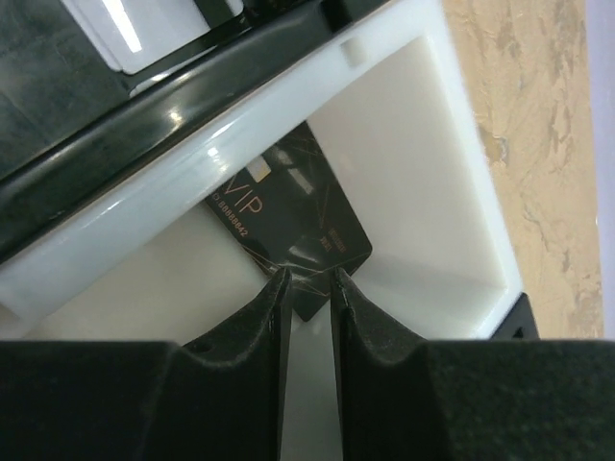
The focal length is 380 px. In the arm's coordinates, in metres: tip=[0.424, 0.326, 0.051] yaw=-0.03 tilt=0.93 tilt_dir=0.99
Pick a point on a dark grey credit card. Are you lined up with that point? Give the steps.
Dark grey credit card: at (284, 206)
Going straight down, the gripper lands at: (275, 263)
Error right in the image ~ 0.004 m
Error up in the image ~ 0.026 m
Image right, in the arm's axes = (cos(yaw), sin(yaw)) = (cos(-0.03), sin(-0.03)) = (1.000, -0.030)
Image up, in the arm's axes = (-sin(yaw), cos(yaw)) = (0.030, 1.000)
Move = error right * image right + error up * image up = 0.004 * (1.000, -0.030) + 0.026 * (0.030, 1.000) = (0.005, 0.026) m
New position = tip + move = (0.424, 0.326) + (0.005, 0.026) = (0.429, 0.352) m
Length of the move = sqrt(0.005**2 + 0.026**2) = 0.026 m
Lined up (within 0.02 m)? 0.026 >= 0.02, so no
